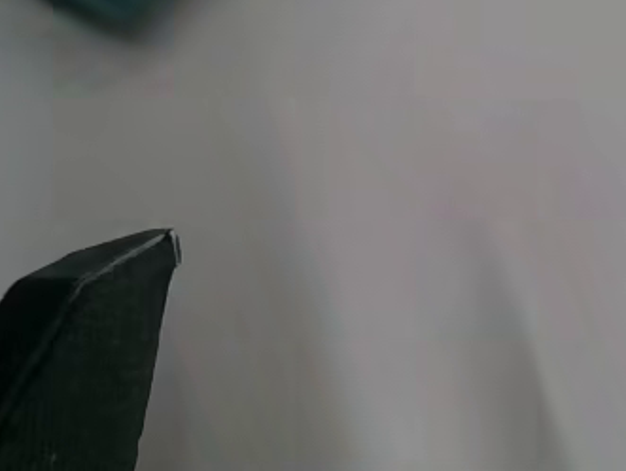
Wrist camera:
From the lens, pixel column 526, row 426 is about 14.9 cm away.
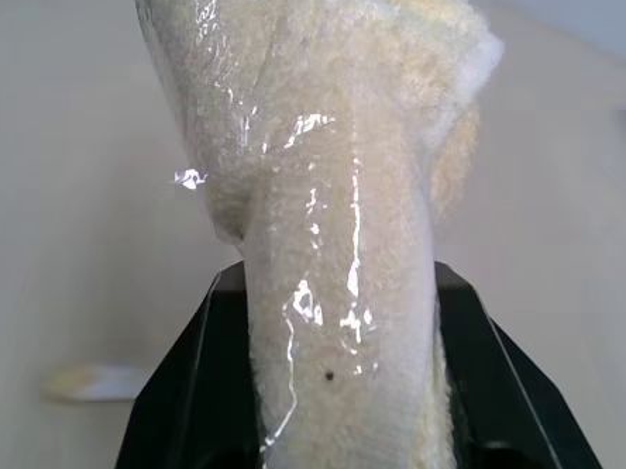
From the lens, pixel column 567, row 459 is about 5.5 cm away.
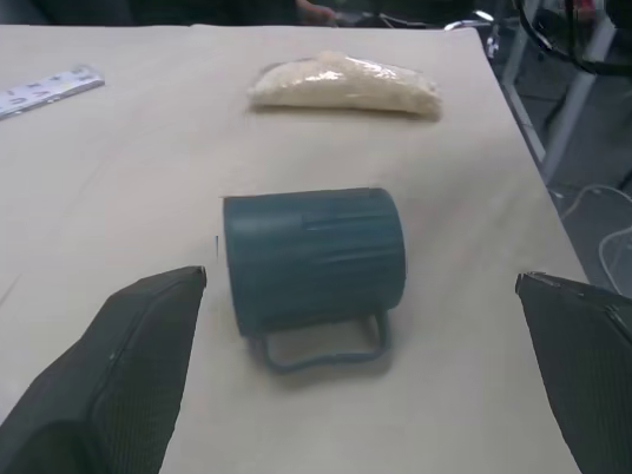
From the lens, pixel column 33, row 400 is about 5.9 cm away.
